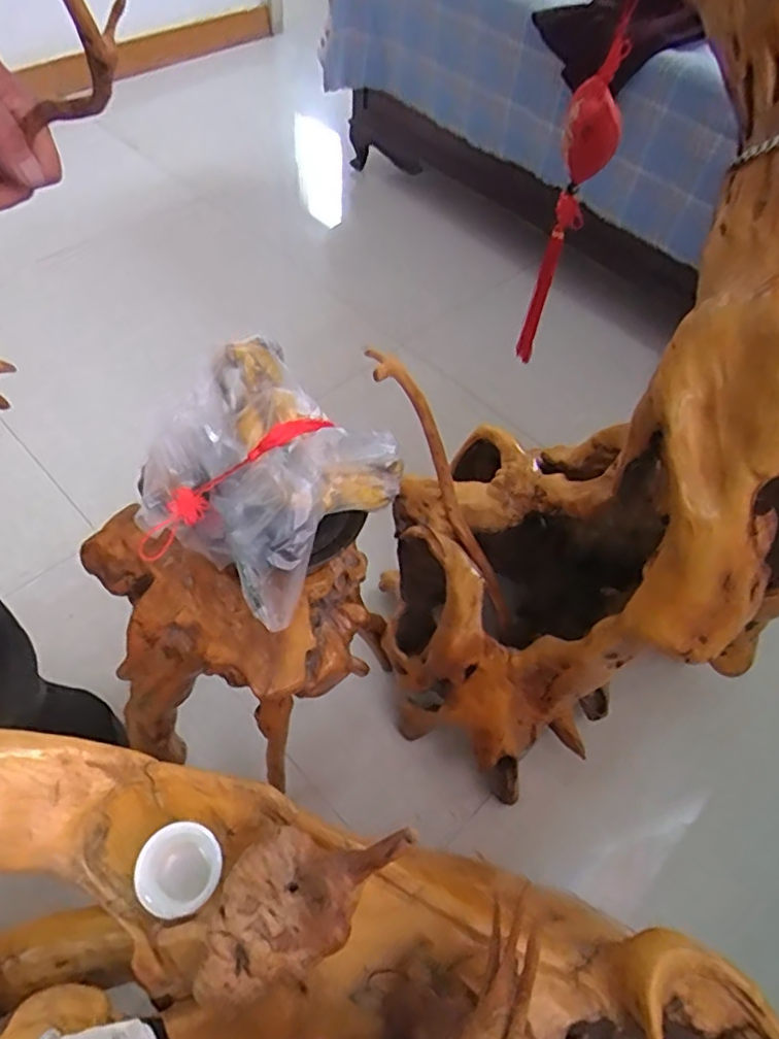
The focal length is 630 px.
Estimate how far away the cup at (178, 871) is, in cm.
48.5
